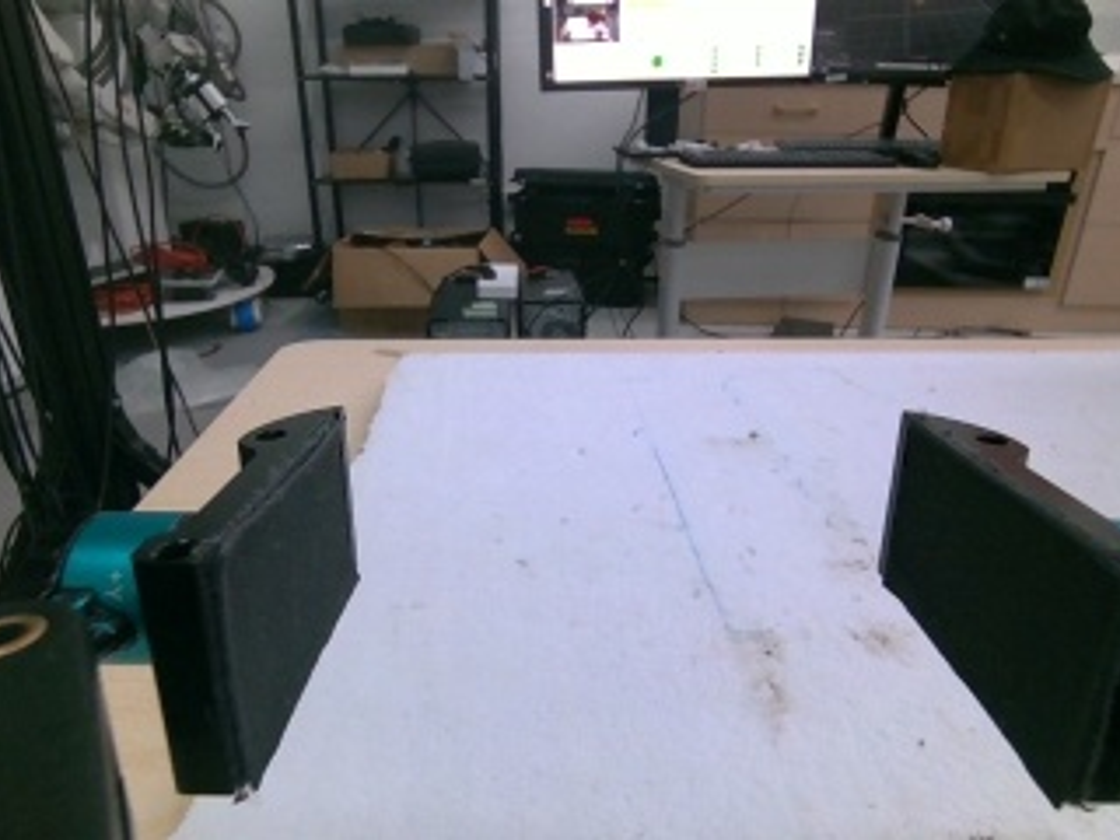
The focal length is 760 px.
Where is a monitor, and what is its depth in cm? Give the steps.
Location: (652, 43)
Endpoints: (540, 73), (810, 73)
Size in pixels = 810 - 540 = 270 px
Real size ≈ 60.9 cm
Depth = focal length · real size / size in pixels = 760 · 60.9 / 270 = 171.4 cm
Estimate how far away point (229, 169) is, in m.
3.102
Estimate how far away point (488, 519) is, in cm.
28.1
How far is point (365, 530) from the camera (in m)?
0.274
